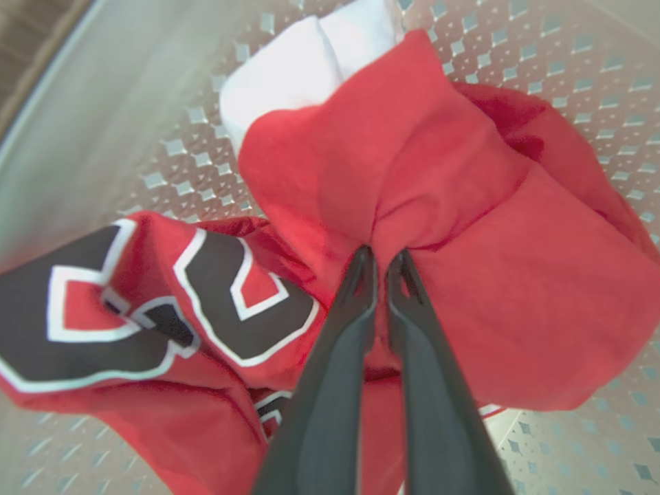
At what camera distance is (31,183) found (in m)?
0.098

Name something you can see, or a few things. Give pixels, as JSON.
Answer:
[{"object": "clothing", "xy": [483, 275]}]

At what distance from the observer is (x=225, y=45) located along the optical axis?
119 millimetres

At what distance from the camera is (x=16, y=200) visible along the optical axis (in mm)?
96

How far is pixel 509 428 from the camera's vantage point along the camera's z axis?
167mm
